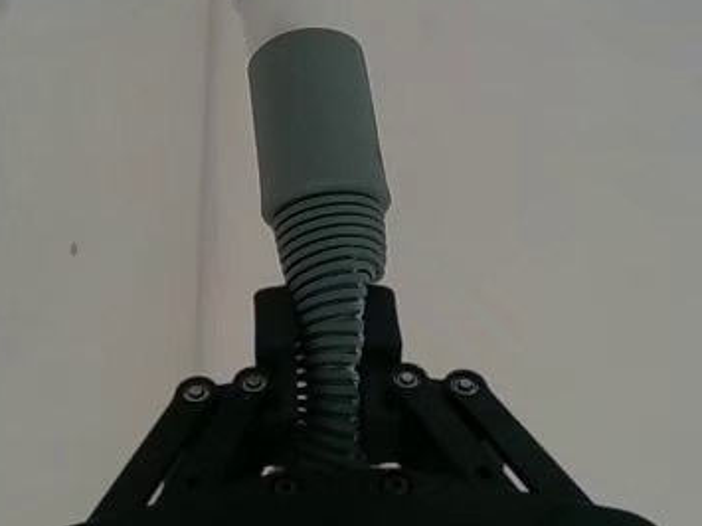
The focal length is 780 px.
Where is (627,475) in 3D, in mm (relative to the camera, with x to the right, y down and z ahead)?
(142, 109, 419)

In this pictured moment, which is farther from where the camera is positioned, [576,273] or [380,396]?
[576,273]

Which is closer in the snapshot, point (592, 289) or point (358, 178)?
point (358, 178)

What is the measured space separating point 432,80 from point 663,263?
16.6cm

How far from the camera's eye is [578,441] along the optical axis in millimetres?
424

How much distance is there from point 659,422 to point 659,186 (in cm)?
12.4

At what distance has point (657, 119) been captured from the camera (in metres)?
0.43

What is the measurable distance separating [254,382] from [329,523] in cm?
4.1

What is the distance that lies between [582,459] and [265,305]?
31.0cm

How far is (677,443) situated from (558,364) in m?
0.07

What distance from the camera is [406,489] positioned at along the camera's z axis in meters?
0.12

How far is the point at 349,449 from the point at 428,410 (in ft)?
0.06

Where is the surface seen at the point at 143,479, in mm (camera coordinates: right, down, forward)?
(-34, 35, 128)

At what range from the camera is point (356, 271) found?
162mm

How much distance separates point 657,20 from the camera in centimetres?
44.2

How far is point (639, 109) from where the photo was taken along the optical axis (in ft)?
1.44

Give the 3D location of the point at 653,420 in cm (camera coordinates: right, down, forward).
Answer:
(15.5, 8.0, 41.7)

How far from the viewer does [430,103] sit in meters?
0.47

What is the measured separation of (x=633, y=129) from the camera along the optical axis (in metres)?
0.44

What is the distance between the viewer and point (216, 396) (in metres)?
0.15

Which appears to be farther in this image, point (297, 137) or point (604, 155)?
point (604, 155)
